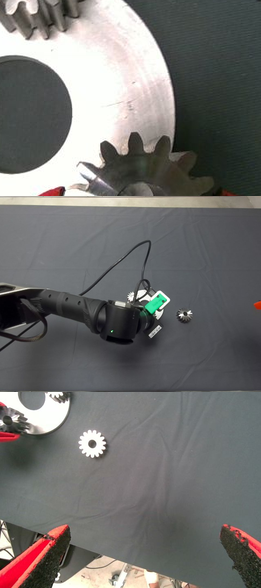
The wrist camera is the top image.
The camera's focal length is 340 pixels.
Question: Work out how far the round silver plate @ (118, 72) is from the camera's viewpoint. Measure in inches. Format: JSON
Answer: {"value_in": 5.9}

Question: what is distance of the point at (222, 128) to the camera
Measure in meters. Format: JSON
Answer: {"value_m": 0.156}

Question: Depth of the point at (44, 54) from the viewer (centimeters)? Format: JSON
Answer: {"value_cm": 14.8}

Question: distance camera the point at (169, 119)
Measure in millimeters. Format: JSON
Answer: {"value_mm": 148}

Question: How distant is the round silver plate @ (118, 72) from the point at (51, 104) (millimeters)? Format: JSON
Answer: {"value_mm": 33}

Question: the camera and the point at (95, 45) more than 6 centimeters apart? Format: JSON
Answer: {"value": true}

